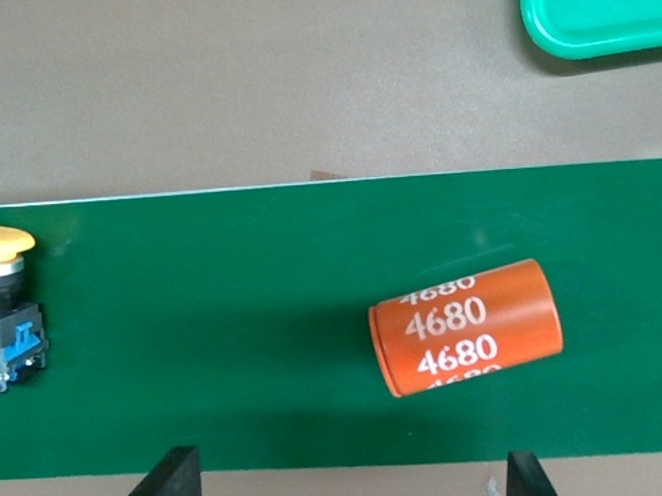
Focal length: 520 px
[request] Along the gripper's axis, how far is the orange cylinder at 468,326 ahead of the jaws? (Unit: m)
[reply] 0.054 meters
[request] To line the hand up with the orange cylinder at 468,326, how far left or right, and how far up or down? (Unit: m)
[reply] right: 0.042 meters and up: 0.032 meters
